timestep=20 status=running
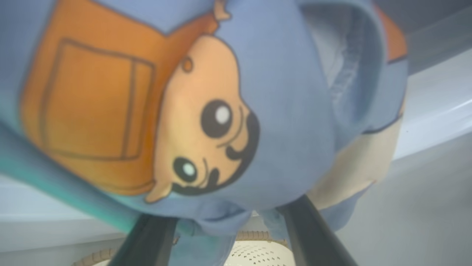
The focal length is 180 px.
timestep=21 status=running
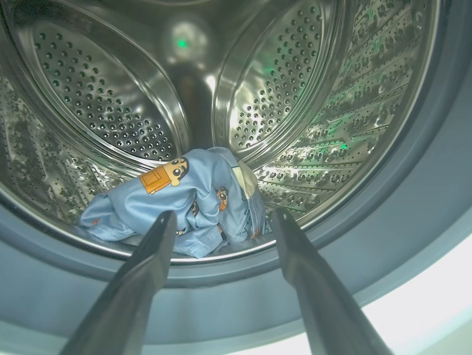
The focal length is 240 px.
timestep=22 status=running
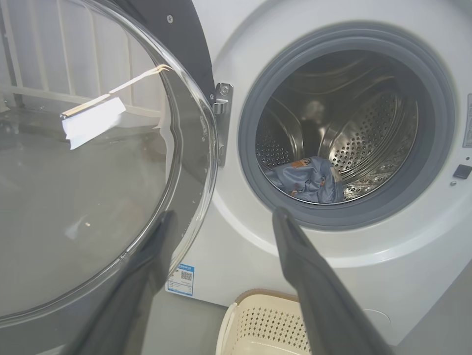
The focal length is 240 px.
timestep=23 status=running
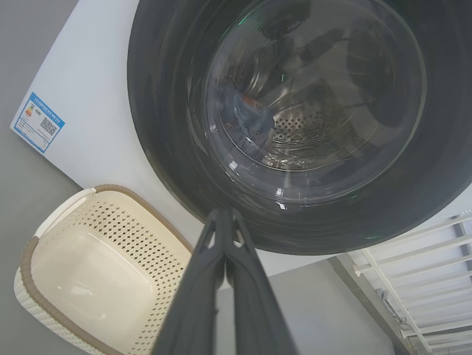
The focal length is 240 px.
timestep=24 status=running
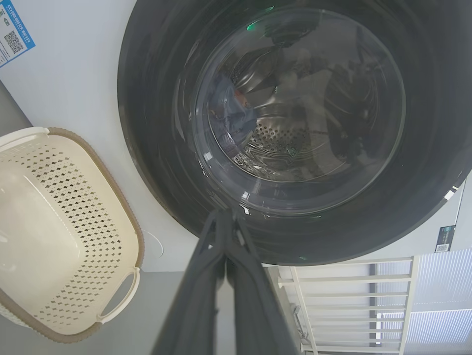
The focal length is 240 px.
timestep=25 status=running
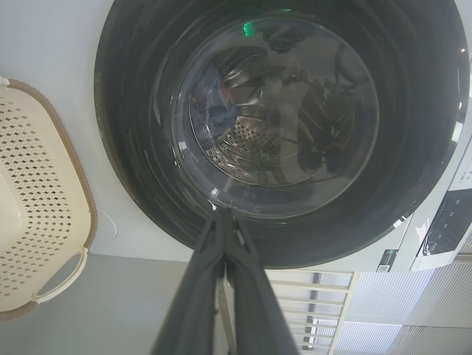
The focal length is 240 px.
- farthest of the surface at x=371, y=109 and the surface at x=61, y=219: The surface at x=61, y=219
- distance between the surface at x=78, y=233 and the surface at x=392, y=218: 50.5 centimeters
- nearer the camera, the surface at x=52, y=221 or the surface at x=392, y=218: The surface at x=392, y=218
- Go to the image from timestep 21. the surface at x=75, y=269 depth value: 18.1 centimeters
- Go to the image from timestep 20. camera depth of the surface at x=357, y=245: 35.0 centimeters
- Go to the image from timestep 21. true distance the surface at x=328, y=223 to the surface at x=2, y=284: 23.0 centimeters
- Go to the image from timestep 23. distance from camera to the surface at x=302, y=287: 102.9 centimeters
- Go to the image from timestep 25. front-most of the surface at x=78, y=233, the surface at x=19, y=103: The surface at x=19, y=103
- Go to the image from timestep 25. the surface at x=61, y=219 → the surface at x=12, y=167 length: 12.1 centimeters
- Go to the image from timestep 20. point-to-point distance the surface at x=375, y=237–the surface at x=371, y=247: 2.3 centimeters
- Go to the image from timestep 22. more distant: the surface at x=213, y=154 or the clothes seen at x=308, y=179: The clothes seen at x=308, y=179
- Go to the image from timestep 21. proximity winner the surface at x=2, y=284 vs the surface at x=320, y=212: The surface at x=2, y=284
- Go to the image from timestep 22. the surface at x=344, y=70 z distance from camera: 56.9 centimeters
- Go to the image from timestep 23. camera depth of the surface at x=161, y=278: 52.2 centimeters
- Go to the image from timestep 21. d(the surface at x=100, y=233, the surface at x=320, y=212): 19.8 centimeters
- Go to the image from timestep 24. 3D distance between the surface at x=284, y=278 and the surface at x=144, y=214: 122.0 centimeters
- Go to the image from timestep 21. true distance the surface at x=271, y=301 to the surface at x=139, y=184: 14.9 centimeters
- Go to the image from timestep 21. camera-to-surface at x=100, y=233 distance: 21.0 centimeters
